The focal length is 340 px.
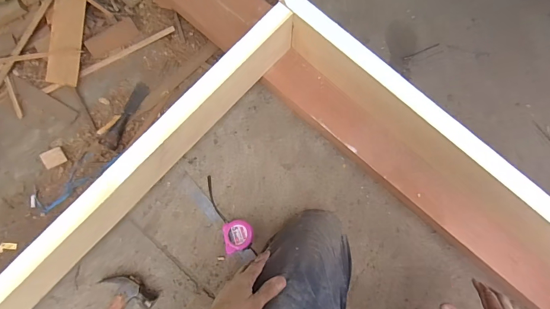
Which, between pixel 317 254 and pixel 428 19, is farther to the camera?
pixel 428 19

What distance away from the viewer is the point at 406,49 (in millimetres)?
863

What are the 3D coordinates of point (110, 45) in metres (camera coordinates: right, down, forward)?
(-0.432, -0.287, 0.902)

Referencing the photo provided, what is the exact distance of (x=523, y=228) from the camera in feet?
2.220

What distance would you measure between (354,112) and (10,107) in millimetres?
848

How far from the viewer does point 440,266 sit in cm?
74.9

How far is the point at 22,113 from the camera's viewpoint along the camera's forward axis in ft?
2.835

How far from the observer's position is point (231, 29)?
0.849 m

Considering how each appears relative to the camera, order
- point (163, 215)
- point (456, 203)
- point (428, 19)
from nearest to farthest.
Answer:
point (456, 203)
point (163, 215)
point (428, 19)

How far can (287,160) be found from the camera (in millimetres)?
816

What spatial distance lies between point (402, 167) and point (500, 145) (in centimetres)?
28.1

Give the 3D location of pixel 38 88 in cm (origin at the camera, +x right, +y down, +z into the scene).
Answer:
(-60.2, -16.9, 87.7)

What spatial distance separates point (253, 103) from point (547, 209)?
61.4 cm

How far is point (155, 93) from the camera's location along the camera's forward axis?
2.947 feet

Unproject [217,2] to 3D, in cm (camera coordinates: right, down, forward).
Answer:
(-14.0, -37.4, 84.2)

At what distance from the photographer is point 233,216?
78.8cm

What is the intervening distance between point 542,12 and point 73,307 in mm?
1341

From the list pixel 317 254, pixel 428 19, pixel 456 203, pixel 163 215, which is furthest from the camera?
pixel 428 19

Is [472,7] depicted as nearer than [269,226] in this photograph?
No

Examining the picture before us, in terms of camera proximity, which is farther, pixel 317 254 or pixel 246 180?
pixel 246 180

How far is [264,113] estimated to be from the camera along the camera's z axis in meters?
0.837

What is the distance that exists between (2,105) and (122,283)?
55.1 cm

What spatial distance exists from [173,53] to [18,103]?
0.406 meters
